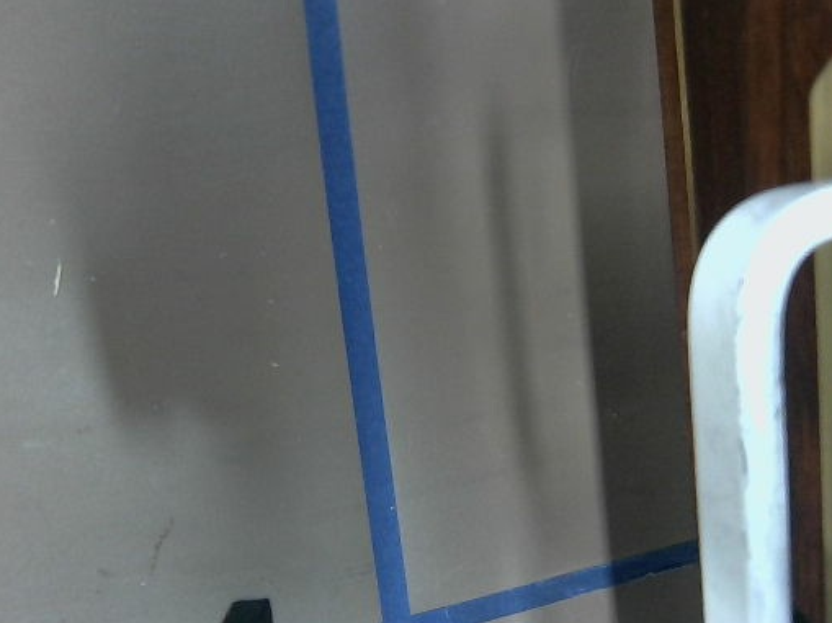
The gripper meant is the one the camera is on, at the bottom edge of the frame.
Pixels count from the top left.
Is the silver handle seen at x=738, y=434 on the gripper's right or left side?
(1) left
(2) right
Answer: (2) right
